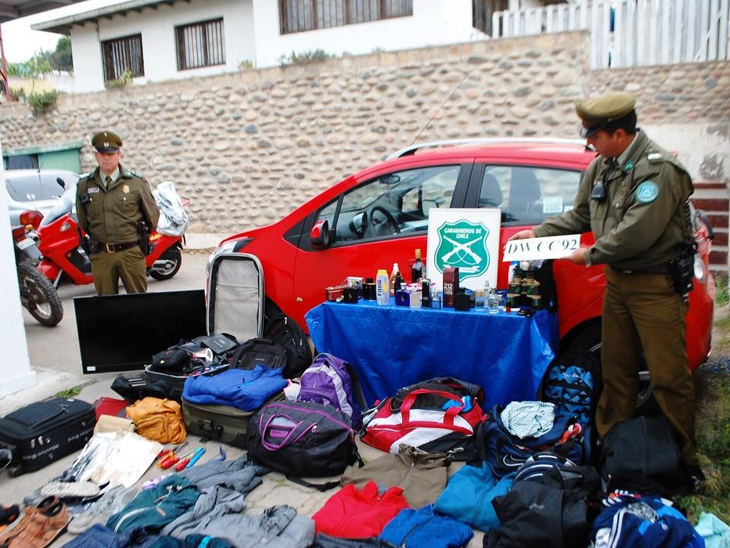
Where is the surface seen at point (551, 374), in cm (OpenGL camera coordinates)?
(117, -63, -375)

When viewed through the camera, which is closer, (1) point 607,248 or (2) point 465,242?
(1) point 607,248

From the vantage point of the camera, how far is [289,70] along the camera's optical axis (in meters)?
10.4

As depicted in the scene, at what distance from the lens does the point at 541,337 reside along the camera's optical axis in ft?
11.8

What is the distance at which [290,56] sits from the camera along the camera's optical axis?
10994 millimetres

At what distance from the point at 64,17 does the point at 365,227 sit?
14084 mm

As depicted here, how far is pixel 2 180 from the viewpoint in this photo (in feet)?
14.7

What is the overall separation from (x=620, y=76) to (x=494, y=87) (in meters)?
1.74

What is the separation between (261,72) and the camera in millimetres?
10598

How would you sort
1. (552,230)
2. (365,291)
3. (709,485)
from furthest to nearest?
1. (365,291)
2. (552,230)
3. (709,485)

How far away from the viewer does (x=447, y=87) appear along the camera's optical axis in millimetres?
9234

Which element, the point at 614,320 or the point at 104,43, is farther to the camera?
the point at 104,43

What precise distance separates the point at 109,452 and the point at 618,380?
3124mm

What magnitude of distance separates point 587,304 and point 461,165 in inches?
52.0

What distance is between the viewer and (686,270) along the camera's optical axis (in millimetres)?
3057

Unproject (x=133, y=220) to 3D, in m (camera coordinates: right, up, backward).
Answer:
(-2.08, 0.48, -5.40)

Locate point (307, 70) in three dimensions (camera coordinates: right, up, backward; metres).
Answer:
(-0.99, 3.49, -10.25)

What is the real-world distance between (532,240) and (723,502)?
1.63 metres

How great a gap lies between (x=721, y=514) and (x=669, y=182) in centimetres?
160

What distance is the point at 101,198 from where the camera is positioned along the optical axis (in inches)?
210

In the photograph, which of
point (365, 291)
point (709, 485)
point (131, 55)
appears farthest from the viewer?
point (131, 55)

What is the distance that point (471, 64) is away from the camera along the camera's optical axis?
9044 mm

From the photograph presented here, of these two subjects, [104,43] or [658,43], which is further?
[104,43]
